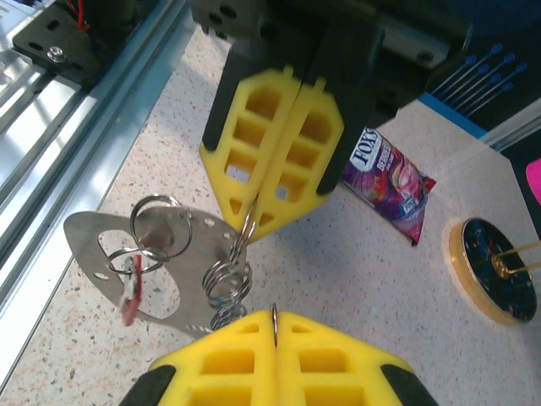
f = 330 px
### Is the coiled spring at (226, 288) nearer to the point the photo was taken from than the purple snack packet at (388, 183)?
yes

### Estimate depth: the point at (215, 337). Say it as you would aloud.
eight centimetres

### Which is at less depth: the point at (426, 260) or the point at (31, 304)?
the point at (31, 304)

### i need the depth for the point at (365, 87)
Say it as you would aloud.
eleven centimetres

